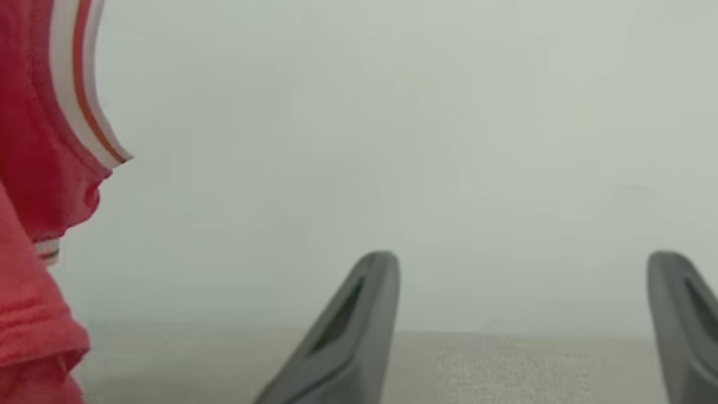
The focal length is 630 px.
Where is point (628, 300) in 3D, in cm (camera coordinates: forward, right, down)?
(61.5, 28.1, 10.4)

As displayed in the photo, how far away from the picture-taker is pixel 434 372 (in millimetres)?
413

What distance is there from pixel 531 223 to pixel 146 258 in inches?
15.82

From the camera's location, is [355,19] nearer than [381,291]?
No

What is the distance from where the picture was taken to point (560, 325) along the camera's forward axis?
63.6 centimetres

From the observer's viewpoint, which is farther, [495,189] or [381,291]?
[495,189]

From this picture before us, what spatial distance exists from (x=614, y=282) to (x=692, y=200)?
0.117m

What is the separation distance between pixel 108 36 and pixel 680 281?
0.647 meters

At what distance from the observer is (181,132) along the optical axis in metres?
0.667

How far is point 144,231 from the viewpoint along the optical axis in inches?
27.93

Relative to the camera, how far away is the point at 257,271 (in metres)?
0.696

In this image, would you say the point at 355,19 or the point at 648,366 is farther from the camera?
the point at 355,19

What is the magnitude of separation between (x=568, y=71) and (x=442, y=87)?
0.119 metres

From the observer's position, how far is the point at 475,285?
2.128ft

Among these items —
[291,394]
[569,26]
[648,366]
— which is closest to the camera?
[291,394]

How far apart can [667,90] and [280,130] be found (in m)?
0.373

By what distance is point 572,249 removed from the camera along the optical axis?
2.015 ft

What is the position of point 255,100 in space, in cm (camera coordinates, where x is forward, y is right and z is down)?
(64.1, -9.3, -9.6)

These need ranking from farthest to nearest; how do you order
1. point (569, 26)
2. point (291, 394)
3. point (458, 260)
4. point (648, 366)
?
1. point (458, 260)
2. point (569, 26)
3. point (648, 366)
4. point (291, 394)

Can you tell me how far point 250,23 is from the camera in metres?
0.620

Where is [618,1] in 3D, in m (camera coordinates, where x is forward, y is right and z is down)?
(0.538, 0.232, -0.183)

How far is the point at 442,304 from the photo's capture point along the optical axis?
66.4cm

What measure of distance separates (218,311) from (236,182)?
0.147 m
